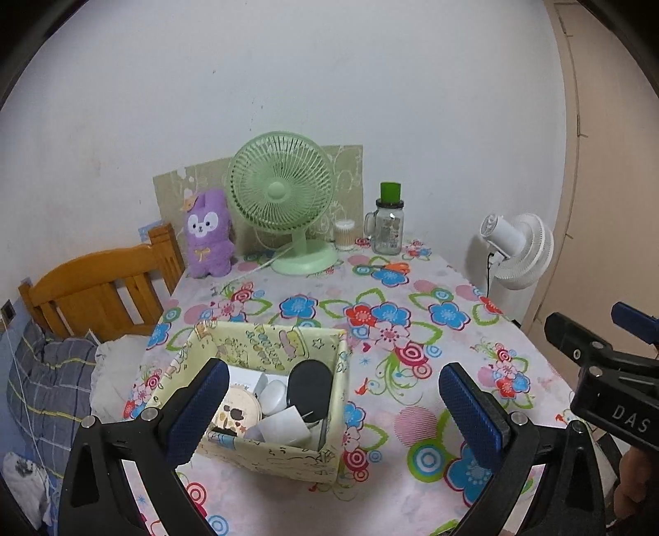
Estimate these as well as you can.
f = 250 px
<question>What's the spatial distance between the pale yellow cartoon-print box at (264, 342) and the black oval case at (310, 390) (cm)? Number only.</question>
<answer>8.6</answer>
<question>Measure the round beige tin at (237, 410) to the point at (161, 201), straight line. Give it in cm. Number only.</question>
<answer>61.8</answer>
<question>If you stretched a string from the white carton at (243, 377) straight to the purple plush rabbit at (208, 239), how long would it be (cm)? Number only.</question>
<answer>39.8</answer>
<question>i need the depth for the black oval case at (310, 390)
Give it in cm. Number only.</question>
<answer>26.4</answer>
<question>Could you figure out which of the pale yellow cartoon-print box at (264, 342) and the green desk fan at (284, 206) is farther away?</question>
<answer>green desk fan</answer>
<question>How far is the white carton at (243, 377) from me, looking through this camera (cm)? Number only.</question>
<answer>30.5</answer>
<question>depth check: the cotton-swab tub at (344, 235) vs the round beige tin at (237, 410), which is farther</question>
<answer>cotton-swab tub</answer>
